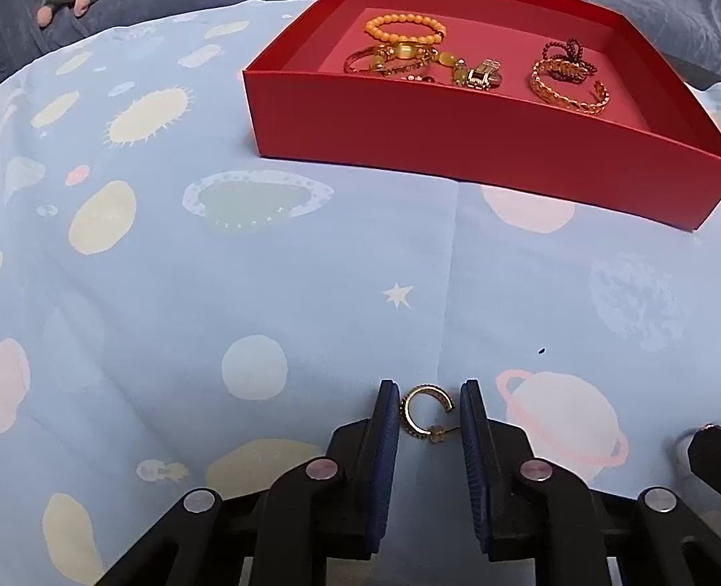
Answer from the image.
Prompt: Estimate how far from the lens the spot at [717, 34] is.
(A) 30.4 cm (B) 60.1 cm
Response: B

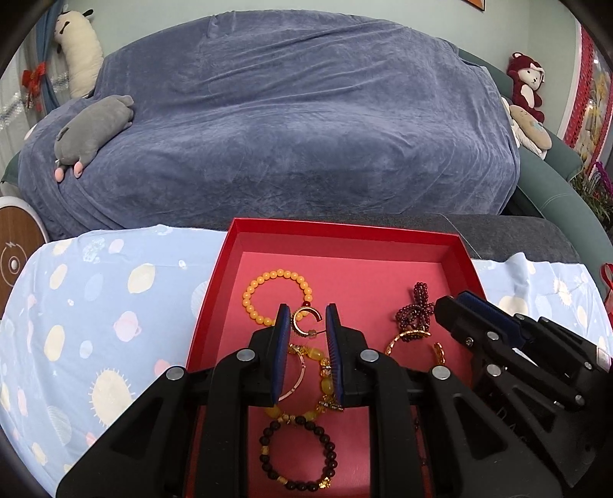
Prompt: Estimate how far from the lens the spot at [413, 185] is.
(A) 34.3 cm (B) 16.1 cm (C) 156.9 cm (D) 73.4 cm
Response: D

